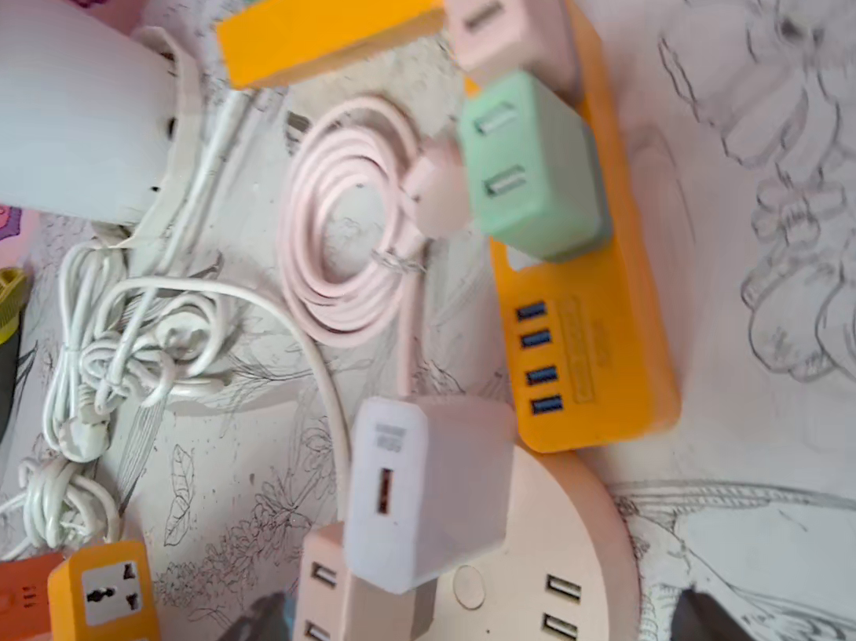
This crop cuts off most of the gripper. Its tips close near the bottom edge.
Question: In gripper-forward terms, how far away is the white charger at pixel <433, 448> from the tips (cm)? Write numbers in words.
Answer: Six centimetres.

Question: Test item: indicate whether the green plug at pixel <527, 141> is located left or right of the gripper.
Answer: Right.

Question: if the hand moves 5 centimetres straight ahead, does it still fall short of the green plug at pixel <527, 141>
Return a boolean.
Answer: True

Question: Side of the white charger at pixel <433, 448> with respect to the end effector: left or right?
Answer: Left.

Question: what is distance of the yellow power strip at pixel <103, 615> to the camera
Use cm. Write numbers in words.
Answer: Thirty-five centimetres.

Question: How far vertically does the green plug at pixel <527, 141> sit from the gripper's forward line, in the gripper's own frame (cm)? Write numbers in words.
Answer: Up: seven centimetres.

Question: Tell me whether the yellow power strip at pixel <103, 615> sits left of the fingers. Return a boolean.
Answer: True

